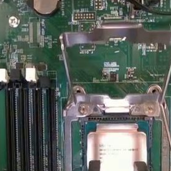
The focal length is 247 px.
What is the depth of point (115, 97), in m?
0.18
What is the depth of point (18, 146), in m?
0.18
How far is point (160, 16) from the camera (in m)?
0.18
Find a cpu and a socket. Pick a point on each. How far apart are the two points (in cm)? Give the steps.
Cpu: pixel (114, 149), depth: about 17.5 cm
Socket: pixel (75, 136), depth: about 18.2 cm
Offset in the image plane: about 3.0 cm
Depth offset = 18.2 - 17.5 = 0.7 cm
Distance = sqrt(offset in the image plane^2 + depth offset^2) = sqrt(3.0^2 + 0.7^2) = 3.1 cm
